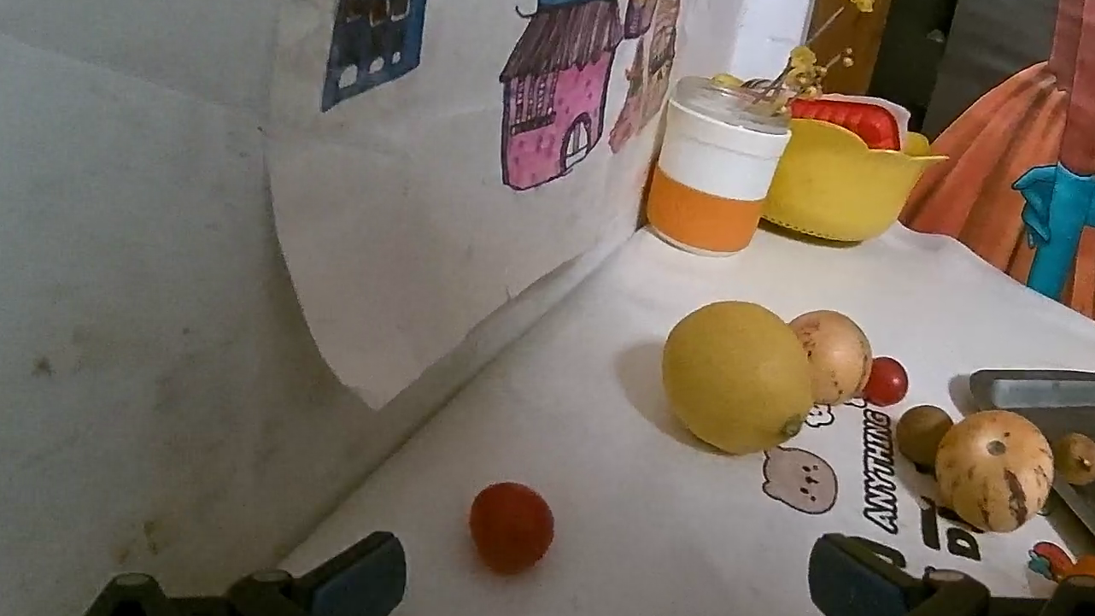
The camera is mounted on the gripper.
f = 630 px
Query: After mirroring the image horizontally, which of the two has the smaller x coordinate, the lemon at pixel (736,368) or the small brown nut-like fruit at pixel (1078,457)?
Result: The small brown nut-like fruit.
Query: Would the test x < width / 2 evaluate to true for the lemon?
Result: No.
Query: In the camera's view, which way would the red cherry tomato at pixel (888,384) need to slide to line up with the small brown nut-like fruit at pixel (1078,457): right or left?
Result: Right.
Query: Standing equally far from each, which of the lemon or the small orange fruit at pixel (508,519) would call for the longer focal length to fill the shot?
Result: The small orange fruit.
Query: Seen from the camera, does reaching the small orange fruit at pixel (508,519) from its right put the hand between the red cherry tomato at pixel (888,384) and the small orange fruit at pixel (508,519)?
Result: Yes.
